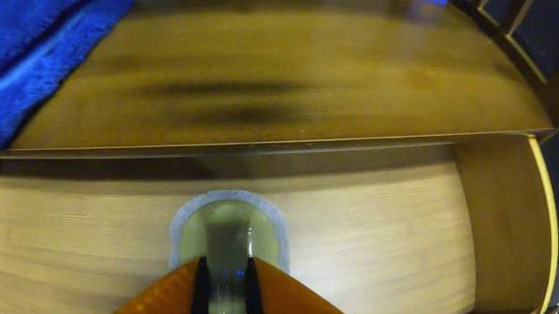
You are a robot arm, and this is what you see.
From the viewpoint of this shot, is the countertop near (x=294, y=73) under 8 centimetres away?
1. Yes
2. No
2.
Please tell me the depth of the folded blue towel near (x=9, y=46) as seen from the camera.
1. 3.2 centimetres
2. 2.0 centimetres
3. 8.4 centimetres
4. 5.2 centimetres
3.
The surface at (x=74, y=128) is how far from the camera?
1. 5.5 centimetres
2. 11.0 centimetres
2.
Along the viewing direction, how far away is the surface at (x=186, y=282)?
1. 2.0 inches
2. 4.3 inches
2.
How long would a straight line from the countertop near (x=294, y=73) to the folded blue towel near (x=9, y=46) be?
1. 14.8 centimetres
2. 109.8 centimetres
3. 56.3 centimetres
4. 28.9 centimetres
1.
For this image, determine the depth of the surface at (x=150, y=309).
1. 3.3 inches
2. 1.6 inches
1.
